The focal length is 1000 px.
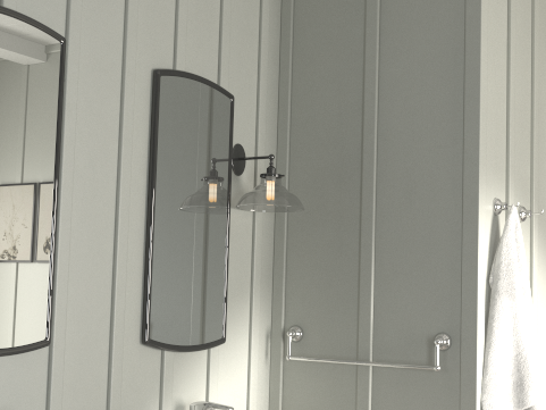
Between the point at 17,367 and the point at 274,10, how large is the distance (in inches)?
67.6

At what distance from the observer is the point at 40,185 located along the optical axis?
2607mm

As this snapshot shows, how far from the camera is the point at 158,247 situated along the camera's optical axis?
3.02 meters

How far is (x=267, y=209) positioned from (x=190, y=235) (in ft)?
1.28

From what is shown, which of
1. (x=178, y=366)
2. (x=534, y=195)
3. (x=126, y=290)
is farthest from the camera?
(x=534, y=195)

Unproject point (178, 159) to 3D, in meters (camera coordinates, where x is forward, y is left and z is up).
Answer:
(3.12, 0.29, 0.14)

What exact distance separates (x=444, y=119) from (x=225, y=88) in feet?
2.39

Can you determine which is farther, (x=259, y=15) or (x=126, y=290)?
(x=259, y=15)

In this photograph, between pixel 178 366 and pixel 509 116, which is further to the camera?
pixel 509 116

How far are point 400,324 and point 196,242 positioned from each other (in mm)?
730

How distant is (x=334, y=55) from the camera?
358cm

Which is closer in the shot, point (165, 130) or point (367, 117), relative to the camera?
point (165, 130)

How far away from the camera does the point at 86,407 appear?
2757mm

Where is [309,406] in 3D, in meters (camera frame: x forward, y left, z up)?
(3.49, -0.12, -0.70)

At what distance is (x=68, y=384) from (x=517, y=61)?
1.96 m

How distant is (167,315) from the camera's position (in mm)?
3048

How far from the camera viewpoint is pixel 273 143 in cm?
363

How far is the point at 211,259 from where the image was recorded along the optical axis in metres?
3.26

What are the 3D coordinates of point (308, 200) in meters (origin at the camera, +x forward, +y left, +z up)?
(3.57, -0.12, 0.02)

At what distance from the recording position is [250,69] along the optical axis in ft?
11.5

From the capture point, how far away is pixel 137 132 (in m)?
2.98

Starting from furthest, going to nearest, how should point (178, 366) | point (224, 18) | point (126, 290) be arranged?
point (224, 18), point (178, 366), point (126, 290)

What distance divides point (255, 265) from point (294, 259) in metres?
0.16
